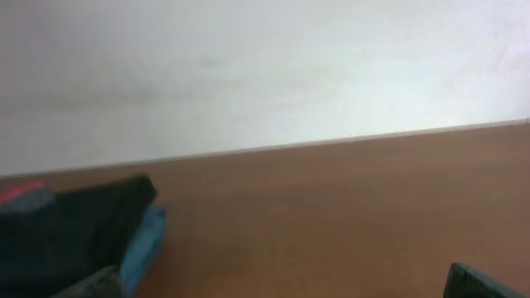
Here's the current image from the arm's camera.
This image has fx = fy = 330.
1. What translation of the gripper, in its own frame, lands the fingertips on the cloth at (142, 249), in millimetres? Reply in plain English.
Move 161 mm left, 174 mm down and 217 mm forward.
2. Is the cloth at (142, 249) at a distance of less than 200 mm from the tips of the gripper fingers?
No.
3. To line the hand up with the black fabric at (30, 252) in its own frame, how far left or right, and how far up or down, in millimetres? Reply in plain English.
You'd move 205 mm left and 105 mm down.
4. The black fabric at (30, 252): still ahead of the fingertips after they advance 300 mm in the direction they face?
No.
